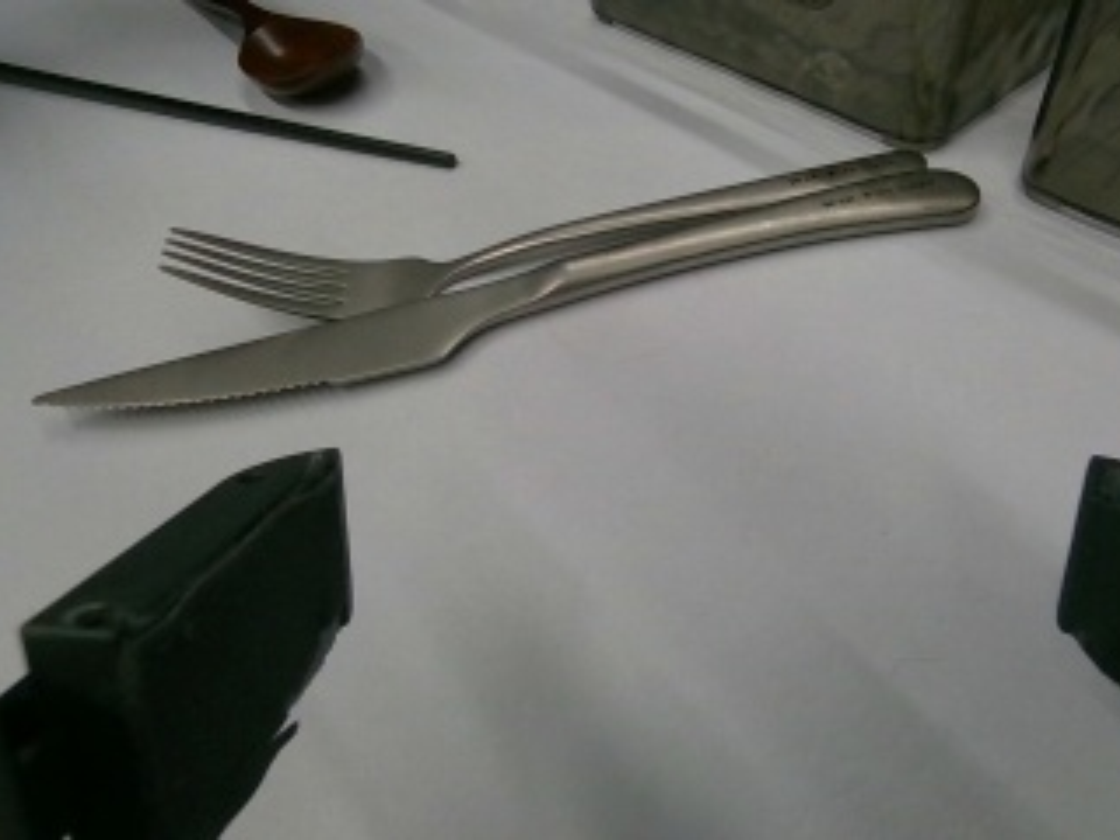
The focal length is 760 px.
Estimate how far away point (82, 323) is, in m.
0.205
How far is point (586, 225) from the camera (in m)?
0.196
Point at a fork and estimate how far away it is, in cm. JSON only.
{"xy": [313, 288], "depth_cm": 19.4}
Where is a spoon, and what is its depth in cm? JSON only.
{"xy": [299, 50], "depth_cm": 25.9}
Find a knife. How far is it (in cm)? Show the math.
Pixel: (400, 341)
Endpoints: (125, 408), (976, 189)
Span in pixels = sqrt((976 - 125)^2 + (408 - 189)^2) = 879 px
Physical span ≈ 20.8 cm
Depth = focal length * physical span / span in pixels = 760 * 20.8 / 879 = 18.0 cm
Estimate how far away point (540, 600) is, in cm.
13.7
